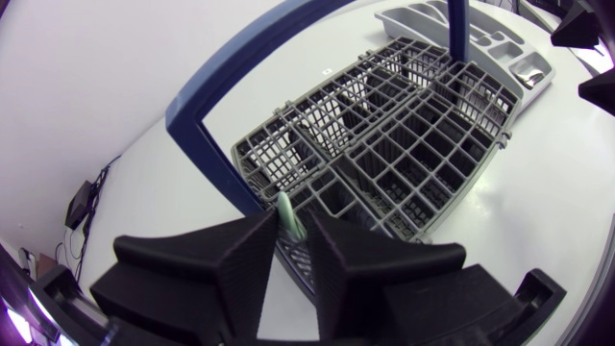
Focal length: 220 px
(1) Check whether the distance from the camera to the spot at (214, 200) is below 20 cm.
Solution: No.
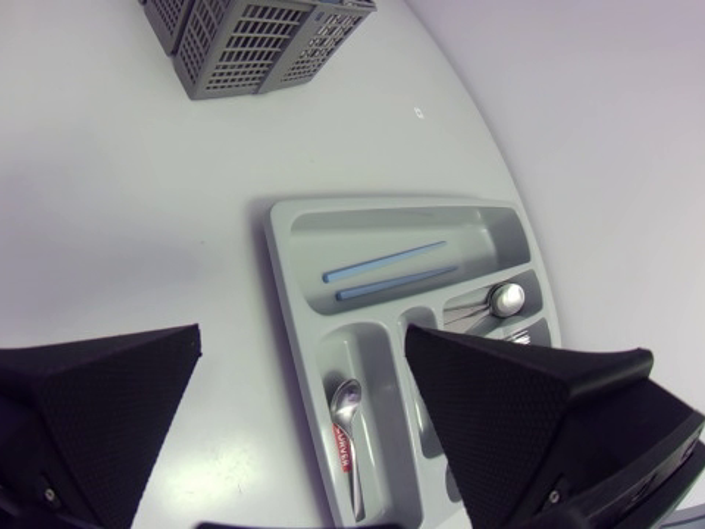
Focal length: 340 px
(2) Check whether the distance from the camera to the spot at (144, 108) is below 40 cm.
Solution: Yes.
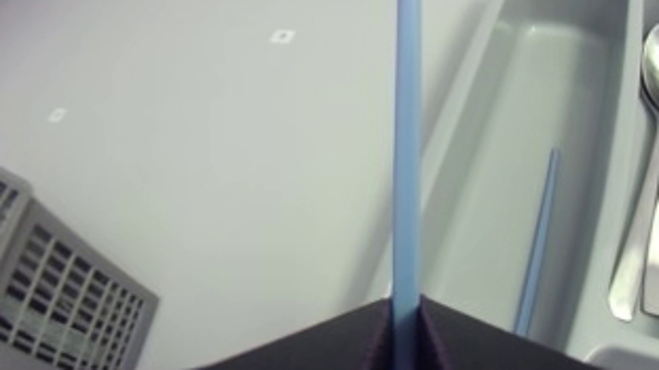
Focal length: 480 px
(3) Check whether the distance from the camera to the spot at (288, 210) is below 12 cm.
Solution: No.
